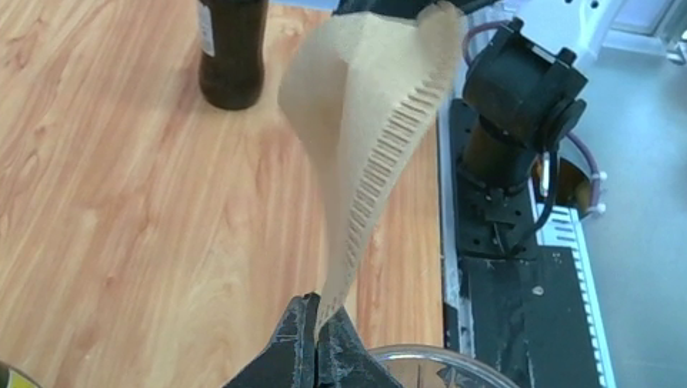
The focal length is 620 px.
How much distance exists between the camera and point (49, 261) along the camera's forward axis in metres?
0.467

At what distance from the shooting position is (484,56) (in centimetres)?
49.3

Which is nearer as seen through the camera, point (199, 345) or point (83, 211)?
point (199, 345)

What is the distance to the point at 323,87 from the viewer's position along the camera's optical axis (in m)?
0.131

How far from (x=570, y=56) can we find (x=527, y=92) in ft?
0.125

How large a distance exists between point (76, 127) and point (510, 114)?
0.382 m

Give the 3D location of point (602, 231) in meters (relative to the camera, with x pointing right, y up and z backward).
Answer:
(0.235, -0.035, -0.571)

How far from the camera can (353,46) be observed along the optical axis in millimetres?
122

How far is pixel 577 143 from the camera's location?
635mm

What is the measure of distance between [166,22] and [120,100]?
0.139 metres

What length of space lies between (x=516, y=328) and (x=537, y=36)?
0.737ft

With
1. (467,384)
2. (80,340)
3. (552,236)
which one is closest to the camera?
(467,384)

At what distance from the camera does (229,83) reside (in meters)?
0.587

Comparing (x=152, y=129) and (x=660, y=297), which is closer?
(x=660, y=297)

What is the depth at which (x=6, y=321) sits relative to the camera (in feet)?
1.403

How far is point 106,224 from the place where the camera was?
0.497m

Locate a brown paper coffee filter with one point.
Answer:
(369,121)

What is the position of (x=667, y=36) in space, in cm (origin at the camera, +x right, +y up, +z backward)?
(40.2, 19.5, -79.5)
